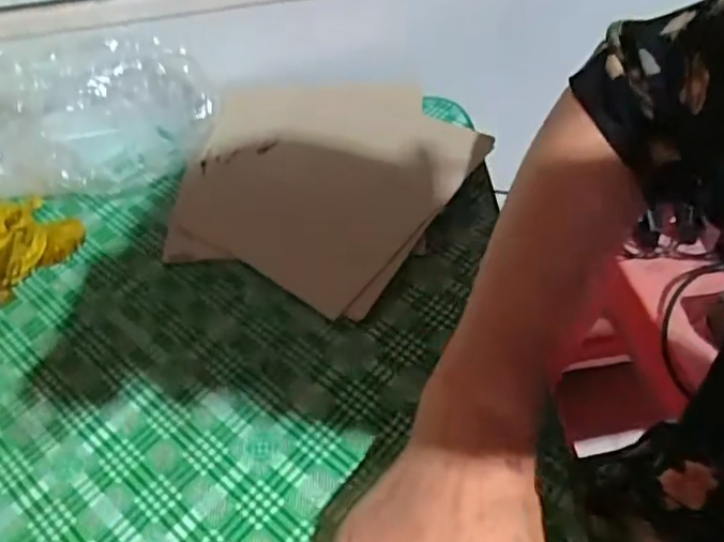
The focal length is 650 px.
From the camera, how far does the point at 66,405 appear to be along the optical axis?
40.5cm

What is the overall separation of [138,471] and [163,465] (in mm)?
14

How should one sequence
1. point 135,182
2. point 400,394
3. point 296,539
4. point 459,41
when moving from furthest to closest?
point 459,41 → point 135,182 → point 400,394 → point 296,539

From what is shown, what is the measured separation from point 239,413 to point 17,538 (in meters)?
0.133

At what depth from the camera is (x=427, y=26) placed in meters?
0.583

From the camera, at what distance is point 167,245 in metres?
0.473

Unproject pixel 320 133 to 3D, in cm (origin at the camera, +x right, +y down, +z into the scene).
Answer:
(-3.4, -11.5, 53.6)

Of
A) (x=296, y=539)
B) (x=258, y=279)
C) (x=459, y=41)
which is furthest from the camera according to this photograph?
(x=459, y=41)

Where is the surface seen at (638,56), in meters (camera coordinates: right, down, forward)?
(0.148, -0.115, 0.345)

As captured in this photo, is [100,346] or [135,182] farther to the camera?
[135,182]

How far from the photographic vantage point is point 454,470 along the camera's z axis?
30.5cm

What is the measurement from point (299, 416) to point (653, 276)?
0.511 metres

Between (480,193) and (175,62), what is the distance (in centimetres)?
28.1

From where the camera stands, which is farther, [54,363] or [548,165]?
[54,363]

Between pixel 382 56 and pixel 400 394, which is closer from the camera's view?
pixel 400 394

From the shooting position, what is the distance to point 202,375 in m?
0.413

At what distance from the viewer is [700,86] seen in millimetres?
303

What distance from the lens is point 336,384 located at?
0.401 metres

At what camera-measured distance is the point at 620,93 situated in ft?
1.137

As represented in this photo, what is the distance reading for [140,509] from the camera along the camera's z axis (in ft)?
1.187

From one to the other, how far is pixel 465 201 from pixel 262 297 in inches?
6.66

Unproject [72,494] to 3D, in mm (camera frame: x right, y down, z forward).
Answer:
(-164, 126, 369)

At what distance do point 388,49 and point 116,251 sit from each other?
311 mm
